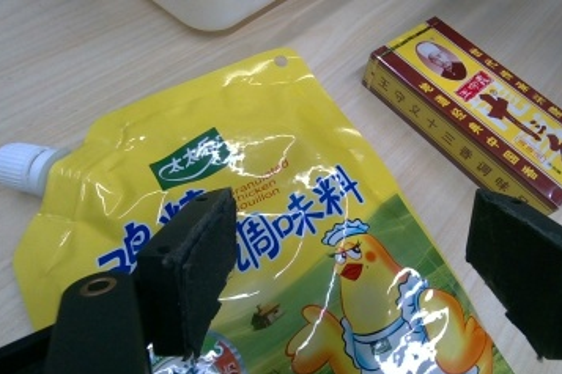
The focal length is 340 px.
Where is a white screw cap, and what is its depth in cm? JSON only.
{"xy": [19, 167], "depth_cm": 13.3}
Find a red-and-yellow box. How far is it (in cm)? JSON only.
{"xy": [484, 113], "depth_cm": 17.4}
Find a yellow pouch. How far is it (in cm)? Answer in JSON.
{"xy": [265, 236], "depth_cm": 13.4}
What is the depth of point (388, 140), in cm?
18.8
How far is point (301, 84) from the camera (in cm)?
17.8
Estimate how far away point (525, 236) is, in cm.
7.1
